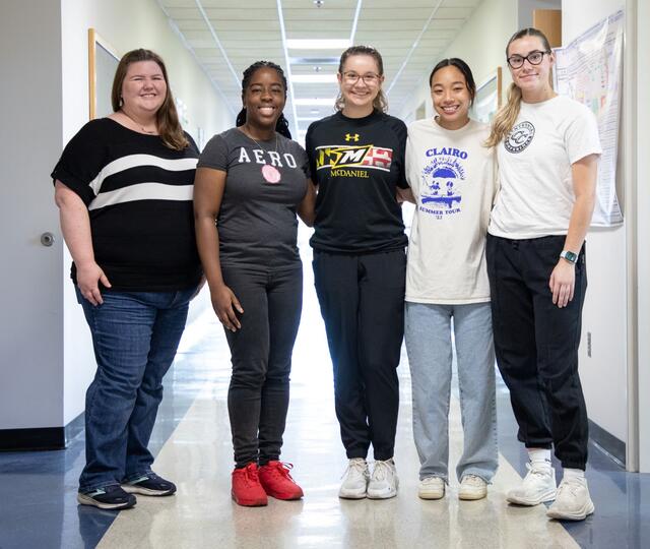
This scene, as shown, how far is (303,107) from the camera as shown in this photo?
46.1 ft

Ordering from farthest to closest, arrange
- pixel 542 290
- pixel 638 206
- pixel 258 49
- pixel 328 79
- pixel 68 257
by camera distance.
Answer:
1. pixel 328 79
2. pixel 258 49
3. pixel 68 257
4. pixel 638 206
5. pixel 542 290

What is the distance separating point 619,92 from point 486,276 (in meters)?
1.07

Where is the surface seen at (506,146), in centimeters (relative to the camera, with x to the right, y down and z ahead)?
(57, -40, 275)

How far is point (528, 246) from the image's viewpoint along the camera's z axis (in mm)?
2672

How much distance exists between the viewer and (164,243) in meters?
2.79

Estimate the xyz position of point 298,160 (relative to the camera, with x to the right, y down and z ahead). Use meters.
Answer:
(-0.09, -0.38, 2.91)

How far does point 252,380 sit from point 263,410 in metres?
0.17

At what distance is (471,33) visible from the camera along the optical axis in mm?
7559

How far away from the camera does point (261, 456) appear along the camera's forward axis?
3002mm

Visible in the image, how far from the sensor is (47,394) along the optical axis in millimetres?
3732

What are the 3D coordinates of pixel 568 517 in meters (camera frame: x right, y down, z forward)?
(0.74, 0.74, 2.67)

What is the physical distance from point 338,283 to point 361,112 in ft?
1.86

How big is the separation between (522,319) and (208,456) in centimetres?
145

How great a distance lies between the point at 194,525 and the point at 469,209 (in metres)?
1.31

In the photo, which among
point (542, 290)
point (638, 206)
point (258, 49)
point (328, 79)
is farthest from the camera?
point (328, 79)

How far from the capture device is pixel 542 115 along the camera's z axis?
2.71m

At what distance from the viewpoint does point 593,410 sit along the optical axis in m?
3.87

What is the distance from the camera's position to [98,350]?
2.81 metres

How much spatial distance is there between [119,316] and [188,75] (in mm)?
6455

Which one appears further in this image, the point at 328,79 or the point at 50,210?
the point at 328,79

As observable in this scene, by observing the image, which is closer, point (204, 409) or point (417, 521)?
point (417, 521)

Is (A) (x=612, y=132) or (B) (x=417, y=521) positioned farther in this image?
(A) (x=612, y=132)
